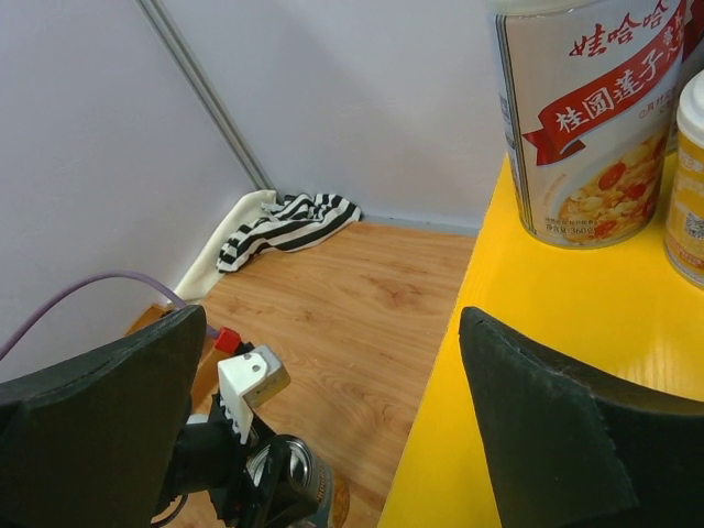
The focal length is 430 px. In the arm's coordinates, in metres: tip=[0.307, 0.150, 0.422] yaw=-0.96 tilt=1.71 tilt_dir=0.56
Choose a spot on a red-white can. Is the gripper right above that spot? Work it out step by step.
Red-white can: at (590, 68)
Going straight down, the gripper lands at: (386, 408)
Error right in the image ≈ 0.109 m
Error up in the image ≈ 0.058 m
Image right, in the arm's axes = (cos(yaw), sin(yaw)) = (cos(-0.96), sin(-0.96)) = (0.574, -0.819)
Image up, in the arm's axes = (-sin(yaw), cos(yaw)) = (0.819, 0.574)
Move = error right × image right + error up × image up = 0.109 × (0.574, -0.819) + 0.058 × (0.819, 0.574) = (0.110, -0.056) m
Target = tip + move = (0.307, 0.150) + (0.110, -0.056) = (0.417, 0.094) m
Length of the move = √(0.110² + (-0.056)²) = 0.123 m
Lined up (within 0.02 m)? 0.123 ≥ 0.02, so no
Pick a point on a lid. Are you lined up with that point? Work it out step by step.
Lid: at (685, 121)
Going straight down, the gripper lands at: (386, 408)
Error right in the image ≈ 0.131 m
Error up in the image ≈ 0.037 m
Image right, in the arm's axes = (cos(yaw), sin(yaw)) = (cos(-0.96), sin(-0.96)) = (0.574, -0.819)
Image up, in the arm's axes = (-sin(yaw), cos(yaw)) = (0.819, 0.574)
Move = error right × image right + error up × image up = 0.131 × (0.574, -0.819) + 0.037 × (0.819, 0.574) = (0.105, -0.086) m
Target = tip + move = (0.307, 0.150) + (0.105, -0.086) = (0.412, 0.064) m
Length of the move = √(0.105² + (-0.086)²) = 0.136 m
Lined up (within 0.02 m)? 0.136 ≥ 0.02, so no
